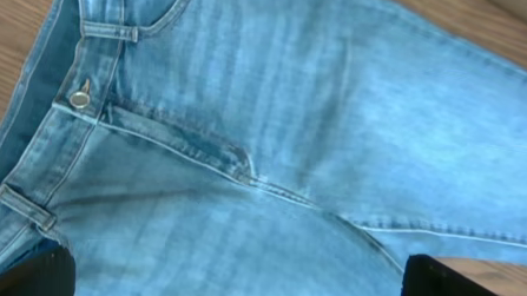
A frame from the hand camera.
To grasp the denim near (x=304, y=142), the jaws have to slide right.
Along the gripper's pointing direction, the denim near (x=304, y=142) lies ahead of the fingertips by 24.9cm.
